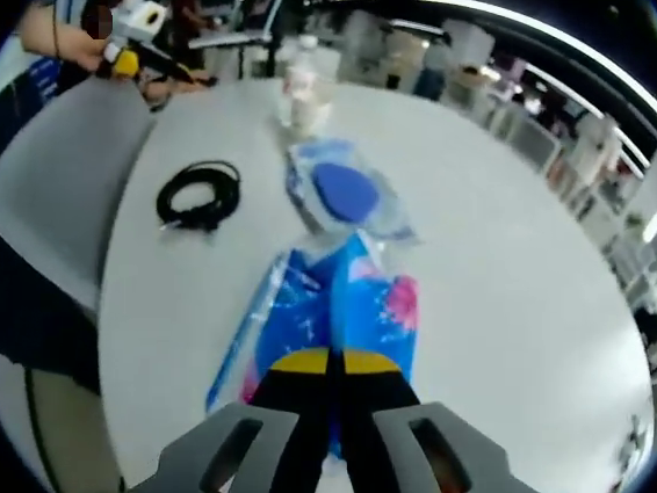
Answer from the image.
distance camera the white table seen at (506,274)
In centimeters, please. 28.1 cm from the camera.
Say which is nearer to the lens: point (237,379) or point (483,53). Going with point (237,379).
From the viewpoint of this shot, is point (382,301) under 8 cm away? no
